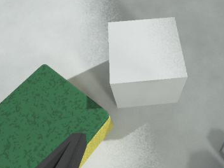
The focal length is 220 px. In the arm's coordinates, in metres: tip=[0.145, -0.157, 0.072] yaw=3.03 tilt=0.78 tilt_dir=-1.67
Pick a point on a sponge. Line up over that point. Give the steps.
Sponge: at (16, 142)
Spot straight below the gripper: (153, 159)
Offset right in the image ≈ -0.098 m
Offset up in the image ≈ 0.007 m
Image right, in the arm's axes = (cos(yaw), sin(yaw)) = (cos(3.03), sin(3.03)) = (-0.994, 0.111)
Image up, in the arm's axes = (-sin(yaw), cos(yaw)) = (-0.111, -0.994)
Move = offset right × image right + offset up × image up = -0.098 × (-0.994, 0.111) + 0.007 × (-0.111, -0.994) = (0.097, -0.018) m
New position = tip + move = (0.145, -0.157) + (0.097, -0.018) = (0.242, -0.175) m
Distance to move = √(0.097² + (-0.018)²) = 0.099 m
Already lined up (within 0.02 m)? 0.099 ≥ 0.02, so no
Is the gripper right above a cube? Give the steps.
Cube: at (146, 62)
Spot straight below the gripper: (153, 159)
Offset right in the image ≈ -0.007 m
Offset up in the image ≈ 0.061 m
Image right, in the arm's axes = (cos(yaw), sin(yaw)) = (cos(3.03), sin(3.03)) = (-0.994, 0.111)
Image up, in the arm's axes = (-sin(yaw), cos(yaw)) = (-0.111, -0.994)
Move = offset right × image right + offset up × image up = -0.007 × (-0.994, 0.111) + 0.061 × (-0.111, -0.994) = (0.000, -0.061) m
New position = tip + move = (0.145, -0.157) + (0.000, -0.061) = (0.145, -0.218) m
Distance to move = √(0.000² + (-0.061)²) = 0.061 m
Lined up (within 0.02 m)? 0.061 ≥ 0.02, so no
